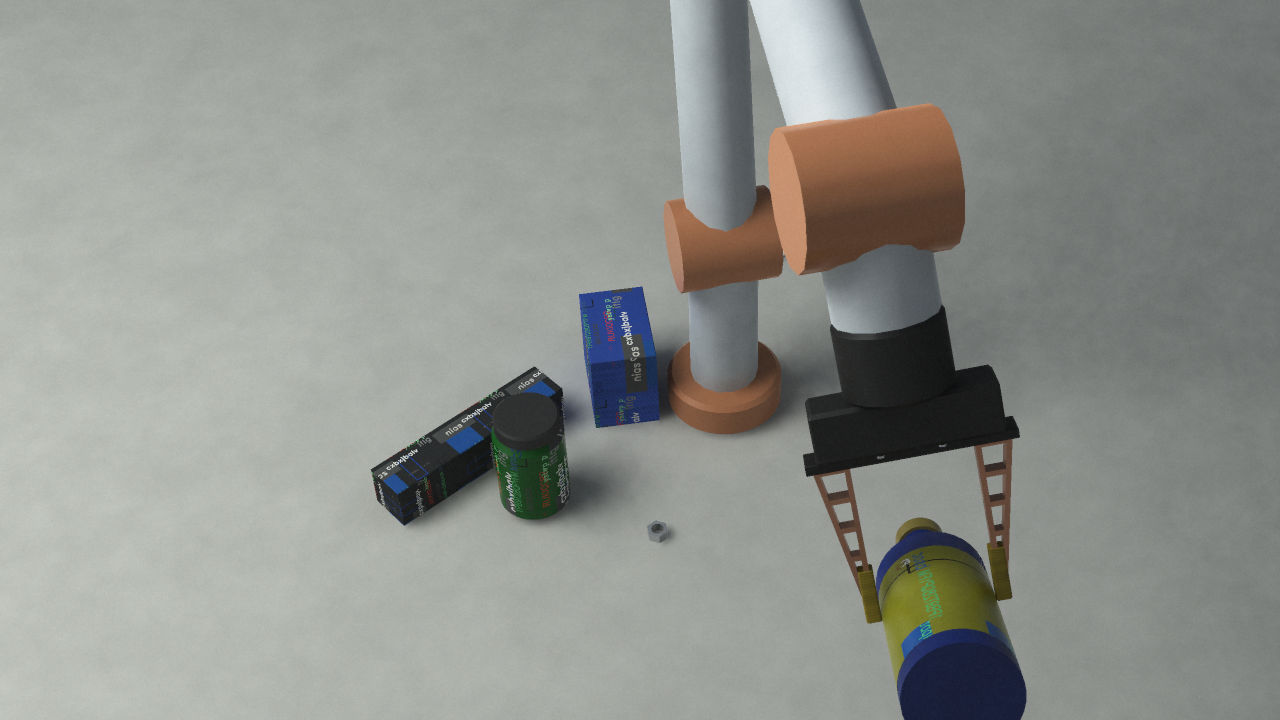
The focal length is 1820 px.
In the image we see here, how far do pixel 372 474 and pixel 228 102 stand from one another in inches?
24.90

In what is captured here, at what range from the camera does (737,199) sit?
147.2 cm

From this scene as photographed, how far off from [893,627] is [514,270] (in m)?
0.867

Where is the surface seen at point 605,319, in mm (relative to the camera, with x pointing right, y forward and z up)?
(-31, 1614, 36)

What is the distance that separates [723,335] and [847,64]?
1.988 ft

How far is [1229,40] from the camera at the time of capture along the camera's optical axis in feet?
6.607

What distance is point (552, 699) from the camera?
4.683ft

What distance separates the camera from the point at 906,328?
37.59 inches

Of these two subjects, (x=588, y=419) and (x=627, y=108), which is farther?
(x=627, y=108)

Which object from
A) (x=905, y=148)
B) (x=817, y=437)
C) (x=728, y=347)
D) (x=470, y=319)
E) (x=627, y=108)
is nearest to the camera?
(x=905, y=148)

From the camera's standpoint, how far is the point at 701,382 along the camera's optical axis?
5.293 feet

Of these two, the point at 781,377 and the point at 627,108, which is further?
the point at 627,108

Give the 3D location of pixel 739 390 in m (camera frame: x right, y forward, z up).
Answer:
(0.088, 1.611, -0.027)

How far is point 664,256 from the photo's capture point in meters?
1.795

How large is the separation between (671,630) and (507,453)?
0.197m

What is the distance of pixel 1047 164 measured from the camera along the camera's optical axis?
6.145ft

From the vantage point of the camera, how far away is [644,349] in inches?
62.39
